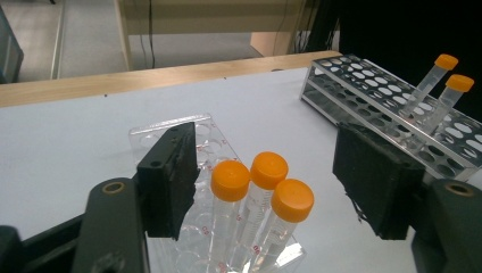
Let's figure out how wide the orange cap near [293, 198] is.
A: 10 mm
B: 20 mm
B
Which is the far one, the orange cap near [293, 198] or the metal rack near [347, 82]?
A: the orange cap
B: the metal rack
B
